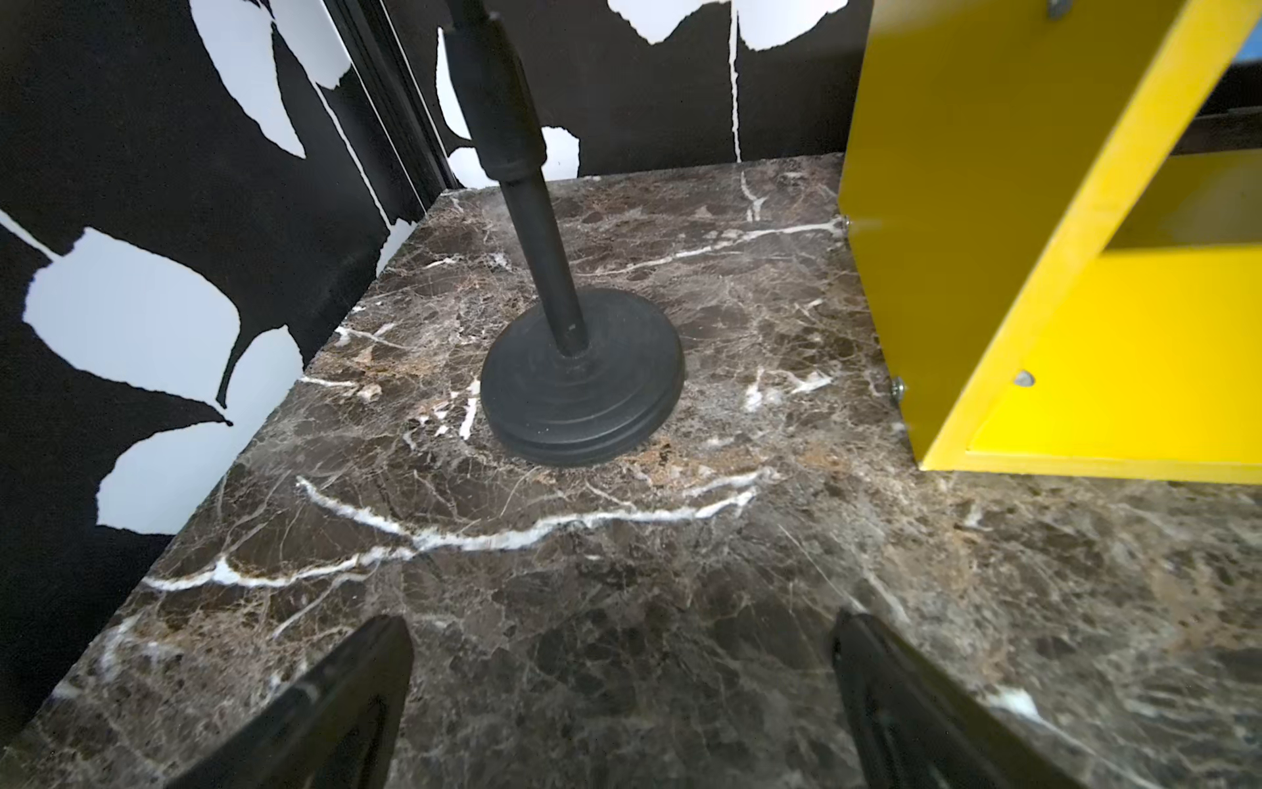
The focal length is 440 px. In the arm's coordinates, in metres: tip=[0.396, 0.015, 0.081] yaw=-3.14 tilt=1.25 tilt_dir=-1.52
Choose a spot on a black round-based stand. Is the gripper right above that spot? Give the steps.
Black round-based stand: pixel (585, 365)
Where the gripper would land: (651, 704)
Offset right in the image ≈ -0.024 m
Offset up in the image ≈ 0.127 m
Image right, in the arm's axes = (cos(yaw), sin(yaw)) = (cos(-3.14), sin(-3.14)) = (-1.000, -0.002)
Image up, in the arm's axes = (-sin(yaw), cos(yaw)) = (0.002, -1.000)
Move = offset right × image right + offset up × image up = -0.024 × (-1.000, -0.002) + 0.127 × (0.002, -1.000) = (0.024, -0.127) m
Target = tip + move = (0.396, 0.015) + (0.024, -0.127) = (0.420, -0.112) m
Distance to move = √(0.024² + (-0.127)²) = 0.129 m
Lined up (within 0.02 m)? 0.129 ≥ 0.02, so no
